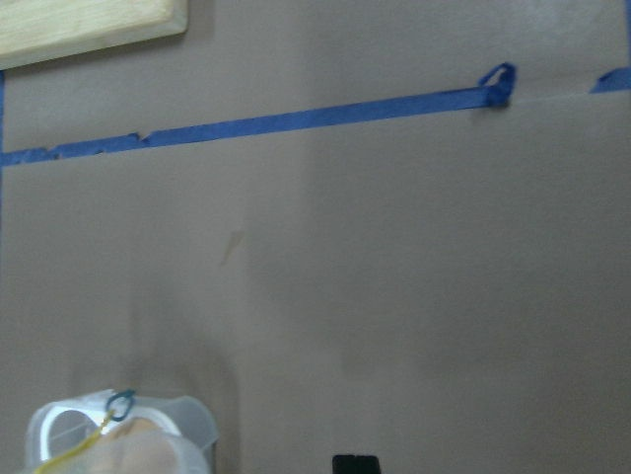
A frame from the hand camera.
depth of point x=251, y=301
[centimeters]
25.0 centimeters

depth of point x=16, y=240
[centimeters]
31.7 centimeters

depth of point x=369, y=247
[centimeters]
22.9 centimeters

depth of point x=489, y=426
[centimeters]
20.4 centimeters

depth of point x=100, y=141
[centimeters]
29.5 centimeters

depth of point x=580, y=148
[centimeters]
19.8 centimeters

